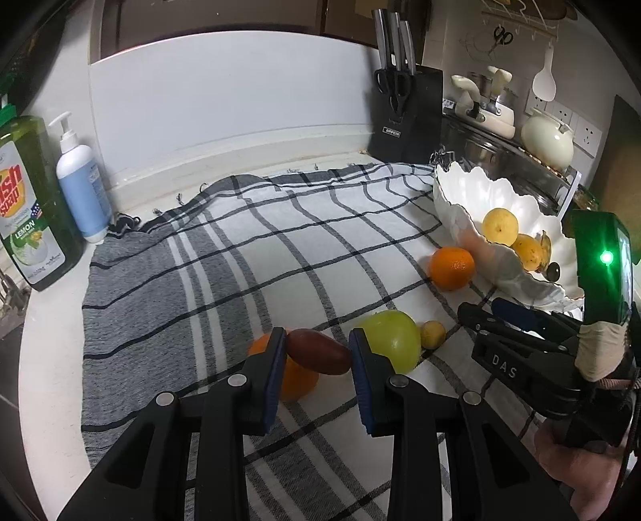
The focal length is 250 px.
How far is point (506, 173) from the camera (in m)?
0.49
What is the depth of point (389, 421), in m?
0.06
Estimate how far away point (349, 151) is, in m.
0.48
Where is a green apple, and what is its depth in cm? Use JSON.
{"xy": [391, 341], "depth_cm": 13.8}
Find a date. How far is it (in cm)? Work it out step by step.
Position in the image: (319, 352)
Edges: (308, 370), (325, 334)
Span in the image = √((325 − 308)² + (370 − 334)²) = 40 px
Physical span ≈ 1.9 cm
Distance from the camera = focal length × physical span ÷ span in the image = 250 × 1.9 ÷ 40 = 11.9 cm
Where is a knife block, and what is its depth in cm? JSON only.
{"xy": [407, 110], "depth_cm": 37.3}
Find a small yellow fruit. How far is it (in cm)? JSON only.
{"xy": [433, 335], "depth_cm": 17.1}
